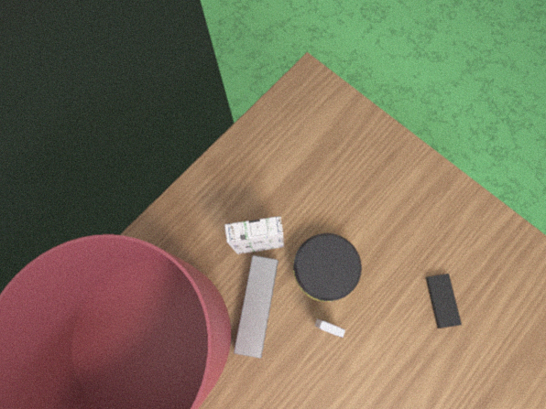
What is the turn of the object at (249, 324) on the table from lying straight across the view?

80°

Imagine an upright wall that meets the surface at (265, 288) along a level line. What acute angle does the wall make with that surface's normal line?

0°

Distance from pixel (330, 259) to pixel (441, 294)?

6 inches

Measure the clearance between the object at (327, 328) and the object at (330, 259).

1 inch

